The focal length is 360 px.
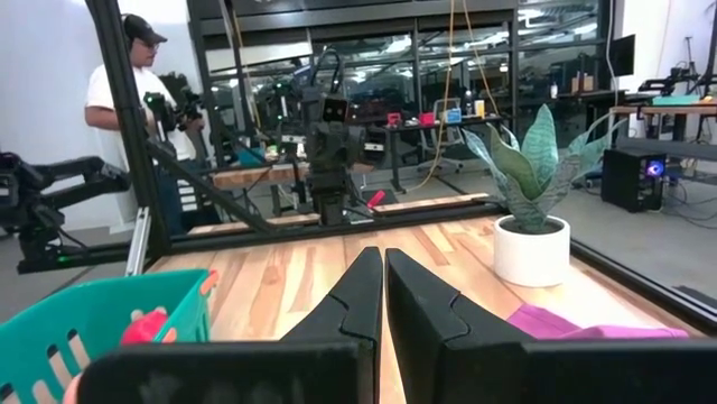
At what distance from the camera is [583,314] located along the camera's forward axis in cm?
41.5

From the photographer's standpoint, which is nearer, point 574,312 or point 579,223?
point 574,312

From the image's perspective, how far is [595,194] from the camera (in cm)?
340.5

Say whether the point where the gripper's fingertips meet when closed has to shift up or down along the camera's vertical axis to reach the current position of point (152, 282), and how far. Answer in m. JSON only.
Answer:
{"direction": "down", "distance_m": 0.078}

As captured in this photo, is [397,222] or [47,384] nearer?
[47,384]

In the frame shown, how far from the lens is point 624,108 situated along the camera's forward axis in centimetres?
294.9

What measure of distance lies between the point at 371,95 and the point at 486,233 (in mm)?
4167

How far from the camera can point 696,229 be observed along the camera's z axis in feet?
8.085

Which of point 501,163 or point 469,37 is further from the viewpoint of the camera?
point 469,37

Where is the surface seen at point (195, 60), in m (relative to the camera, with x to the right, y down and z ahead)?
(-1.723, -1.486, 3.884)

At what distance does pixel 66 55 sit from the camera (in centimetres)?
319.7

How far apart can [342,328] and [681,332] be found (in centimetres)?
46.6

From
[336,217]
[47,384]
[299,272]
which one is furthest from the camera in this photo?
[336,217]

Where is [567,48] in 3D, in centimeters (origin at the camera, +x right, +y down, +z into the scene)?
(254.1, -180.8, 435.9)

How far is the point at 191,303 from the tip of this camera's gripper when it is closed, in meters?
0.295

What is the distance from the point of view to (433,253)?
62.3cm

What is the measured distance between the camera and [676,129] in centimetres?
298.4

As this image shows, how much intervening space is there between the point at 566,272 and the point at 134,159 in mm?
758

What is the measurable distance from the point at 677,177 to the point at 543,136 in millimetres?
3246

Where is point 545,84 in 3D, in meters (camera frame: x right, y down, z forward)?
(2.308, -1.399, 4.441)

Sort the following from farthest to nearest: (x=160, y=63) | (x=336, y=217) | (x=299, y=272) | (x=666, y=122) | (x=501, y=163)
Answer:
(x=160, y=63) > (x=666, y=122) > (x=336, y=217) > (x=299, y=272) > (x=501, y=163)

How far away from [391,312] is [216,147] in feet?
7.617

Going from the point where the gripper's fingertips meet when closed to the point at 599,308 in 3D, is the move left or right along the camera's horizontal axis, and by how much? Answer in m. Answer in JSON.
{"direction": "right", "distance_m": 0.274}

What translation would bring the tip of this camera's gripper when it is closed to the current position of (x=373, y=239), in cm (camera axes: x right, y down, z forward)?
(2.3, 6.0, 60.6)

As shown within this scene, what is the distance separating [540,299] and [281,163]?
1.445 meters

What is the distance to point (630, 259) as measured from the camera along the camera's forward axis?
2161 millimetres

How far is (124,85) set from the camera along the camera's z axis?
0.661m
